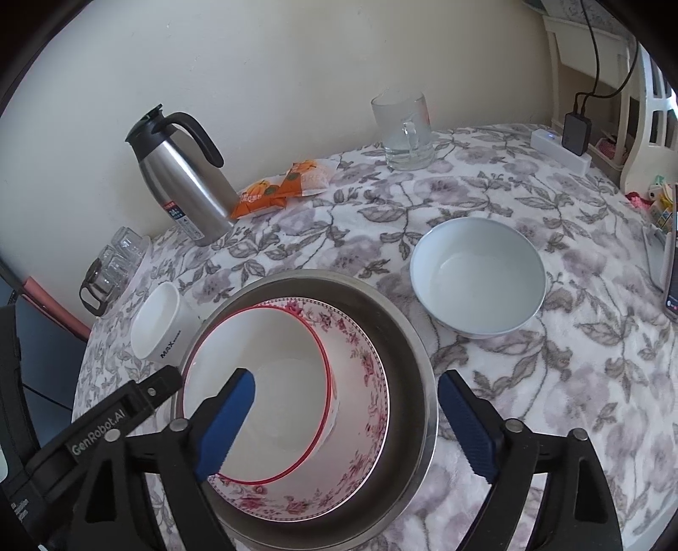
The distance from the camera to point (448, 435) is 17 cm.
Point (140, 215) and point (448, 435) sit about 82 cm from each other.
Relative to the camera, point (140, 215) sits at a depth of 54 cm.
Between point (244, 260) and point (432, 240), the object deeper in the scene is point (244, 260).
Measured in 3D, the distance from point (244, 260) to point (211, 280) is 7 cm.
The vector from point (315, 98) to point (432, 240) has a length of 39 cm.
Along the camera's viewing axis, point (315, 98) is 39 cm out.
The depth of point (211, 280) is 36 cm.
